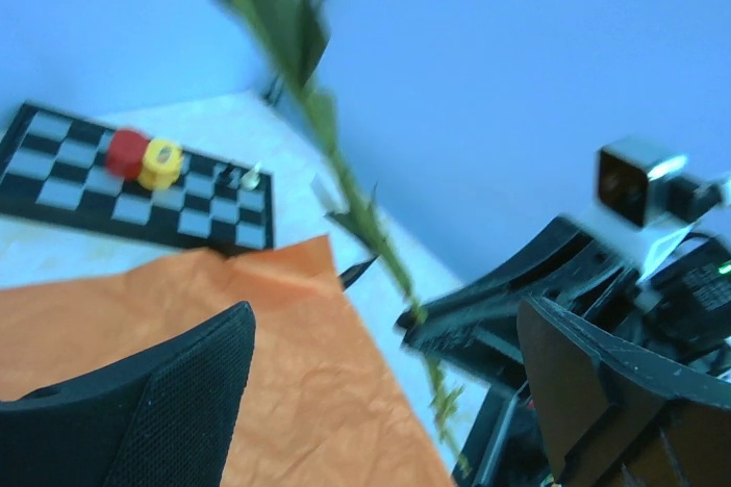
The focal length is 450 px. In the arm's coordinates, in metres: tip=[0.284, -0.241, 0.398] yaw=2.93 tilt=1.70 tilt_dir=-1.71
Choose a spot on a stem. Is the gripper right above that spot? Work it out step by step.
Stem: at (359, 208)
Going straight down, the gripper lands: below the picture
Offset right in the picture ≈ -0.011 m
Offset up in the picture ≈ 0.057 m
Picture right, in the arm's axes = (cos(yaw), sin(yaw)) = (cos(2.93), sin(2.93)) = (-0.978, 0.210)
Picture up, in the arm's axes = (-sin(yaw), cos(yaw)) = (-0.210, -0.978)
Move = offset right × picture right + offset up × picture up = -0.011 × (-0.978, 0.210) + 0.057 × (-0.210, -0.978) = (-0.001, -0.058) m
New position = tip + move = (0.284, -0.241) + (-0.001, -0.058) = (0.283, -0.299) m
Length of the move = √((-0.001)² + (-0.058)²) = 0.058 m
Lined up (within 0.02 m)? 0.058 ≥ 0.02, so no
